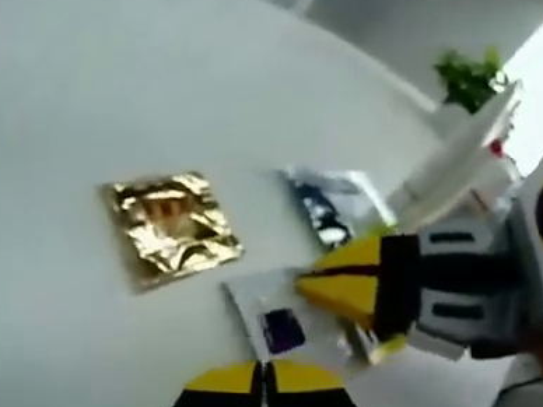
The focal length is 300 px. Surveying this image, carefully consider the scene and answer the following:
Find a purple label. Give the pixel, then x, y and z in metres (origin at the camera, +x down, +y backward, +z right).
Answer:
(281,330), at (0.064, -0.141, 0.006)

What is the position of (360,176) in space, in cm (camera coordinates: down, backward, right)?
(-2.8, -29.2, 9.0)

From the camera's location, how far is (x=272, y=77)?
0.35 m

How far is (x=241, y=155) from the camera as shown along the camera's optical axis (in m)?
0.22

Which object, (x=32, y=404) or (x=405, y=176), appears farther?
(x=405, y=176)

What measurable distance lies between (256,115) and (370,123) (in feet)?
0.79

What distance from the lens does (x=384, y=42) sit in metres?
2.38

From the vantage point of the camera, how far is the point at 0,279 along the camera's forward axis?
0.09 meters

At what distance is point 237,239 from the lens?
0.17 m

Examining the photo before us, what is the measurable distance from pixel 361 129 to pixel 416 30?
2556 mm

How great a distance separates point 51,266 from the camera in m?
0.10

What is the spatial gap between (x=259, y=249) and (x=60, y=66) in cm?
22.2

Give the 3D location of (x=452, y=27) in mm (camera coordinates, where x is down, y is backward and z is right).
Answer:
(-1542, -1854, 1550)

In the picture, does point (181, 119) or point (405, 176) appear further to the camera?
point (405, 176)

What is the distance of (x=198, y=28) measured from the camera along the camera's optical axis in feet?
1.19

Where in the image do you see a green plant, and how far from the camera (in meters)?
(470, 76), 0.761 meters

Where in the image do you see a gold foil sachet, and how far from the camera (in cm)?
(172, 225), 15.0 cm

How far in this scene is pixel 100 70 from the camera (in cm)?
20.2

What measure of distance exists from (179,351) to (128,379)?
2.7 centimetres

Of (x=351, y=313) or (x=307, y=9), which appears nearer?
(x=351, y=313)
